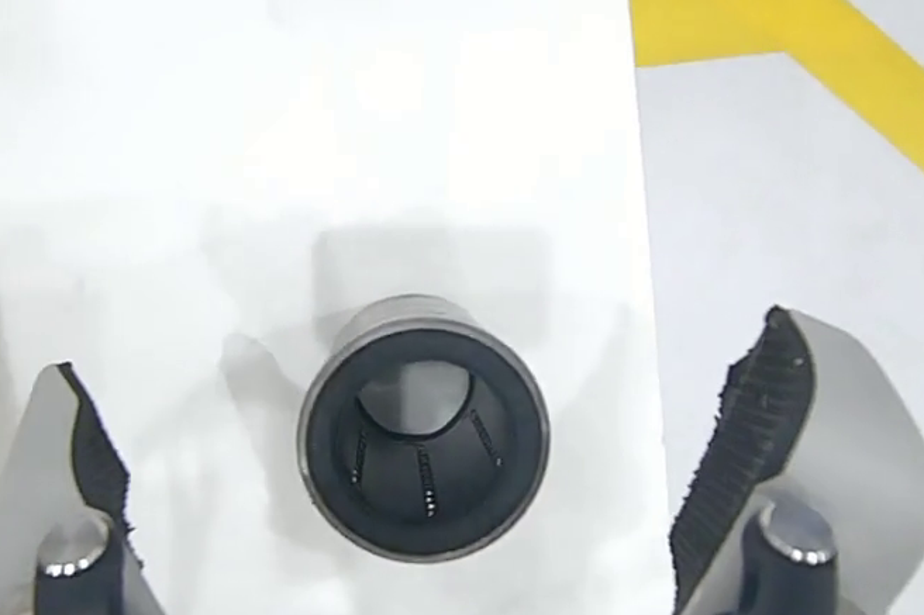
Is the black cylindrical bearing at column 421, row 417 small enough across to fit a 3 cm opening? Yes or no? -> no
